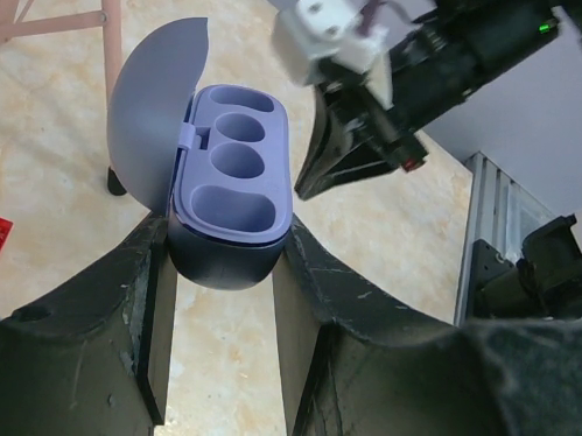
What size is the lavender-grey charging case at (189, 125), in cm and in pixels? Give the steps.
Actual size ≈ 5.7 cm
Endpoints: (138, 45), (276, 259)
Size in pixels = √((276 - 138)² + (259 - 45)²) = 255 px
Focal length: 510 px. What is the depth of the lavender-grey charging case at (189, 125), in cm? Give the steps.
Depth = focal length · actual size / size in pixels = 510 · 5.7 / 255 = 11.4 cm
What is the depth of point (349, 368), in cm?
4.6
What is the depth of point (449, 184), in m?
0.74
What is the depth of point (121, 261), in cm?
9.9
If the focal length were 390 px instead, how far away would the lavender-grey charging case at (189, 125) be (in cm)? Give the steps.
Depth = focal length · actual size / size in pixels = 390 · 5.7 / 255 = 8.7 cm
